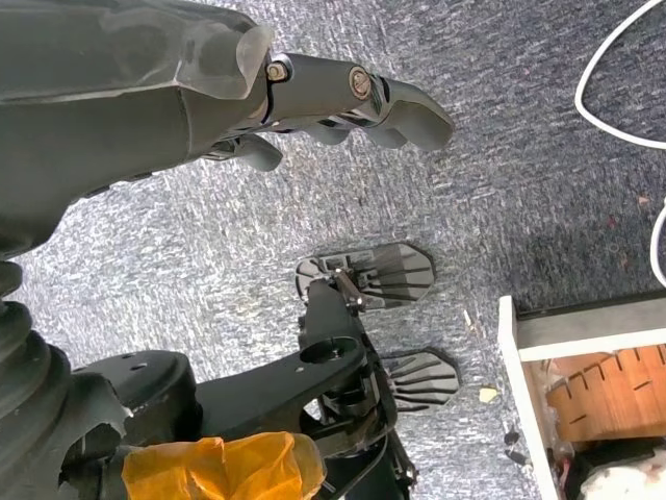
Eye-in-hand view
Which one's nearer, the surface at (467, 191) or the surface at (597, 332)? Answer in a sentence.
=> Comparing the surface at (467, 191) with the surface at (597, 332), the nearer to the camera is the surface at (597, 332).
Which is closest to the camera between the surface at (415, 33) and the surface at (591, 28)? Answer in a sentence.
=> Measured from the camera, the closer of the surface at (415, 33) and the surface at (591, 28) is the surface at (591, 28).
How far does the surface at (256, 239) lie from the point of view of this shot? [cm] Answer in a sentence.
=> Looking through the camera, the surface at (256, 239) is about 83.2 cm away.
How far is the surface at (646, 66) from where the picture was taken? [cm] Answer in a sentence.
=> The camera depth at the surface at (646, 66) is 54.1 cm.
